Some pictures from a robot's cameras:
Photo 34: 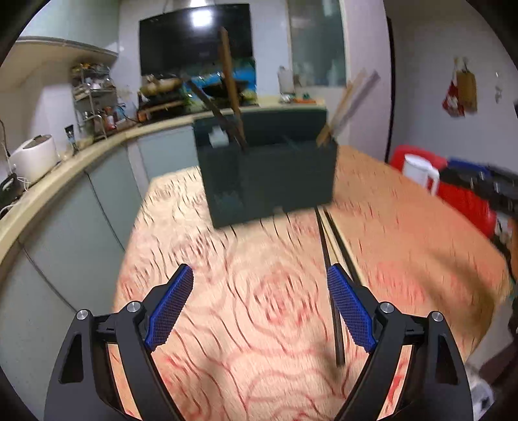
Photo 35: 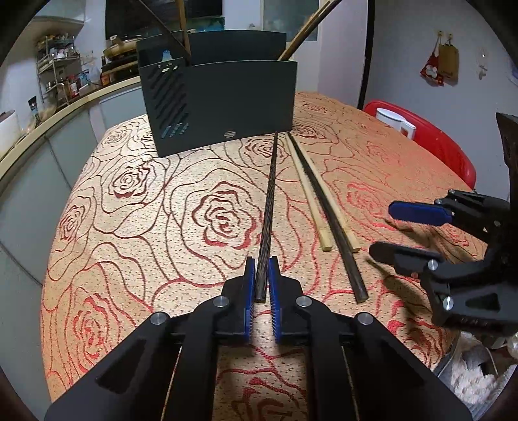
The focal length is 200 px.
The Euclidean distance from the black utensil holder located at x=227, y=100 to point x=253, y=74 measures 4.9 cm.
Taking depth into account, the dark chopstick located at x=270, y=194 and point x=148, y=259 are 12.0 cm apart.
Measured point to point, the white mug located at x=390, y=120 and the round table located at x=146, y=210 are 81.9 cm apart.
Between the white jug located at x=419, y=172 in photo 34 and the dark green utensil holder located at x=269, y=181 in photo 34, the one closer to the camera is the dark green utensil holder.
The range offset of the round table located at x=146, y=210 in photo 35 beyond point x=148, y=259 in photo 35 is 3.6 cm.
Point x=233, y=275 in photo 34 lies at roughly 23.0 cm from the camera.
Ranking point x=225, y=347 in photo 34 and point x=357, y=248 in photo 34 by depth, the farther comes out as point x=357, y=248 in photo 34.
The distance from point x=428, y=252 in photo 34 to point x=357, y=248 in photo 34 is 12.7 cm.
